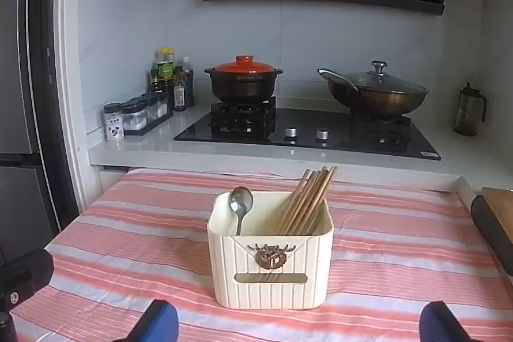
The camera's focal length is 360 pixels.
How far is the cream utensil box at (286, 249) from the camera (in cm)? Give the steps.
Real span ≈ 15.7 cm
Opposite edges: (209, 249), (330, 250)
Span in pixels = √((330 - 209)² + (250 - 249)²) = 121 px
Distance = focal length · real span / span in pixels = 360 · 15.7 / 121 = 46.7 cm
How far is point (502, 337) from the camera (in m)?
0.43
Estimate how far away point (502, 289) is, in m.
0.53
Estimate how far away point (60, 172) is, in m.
0.87
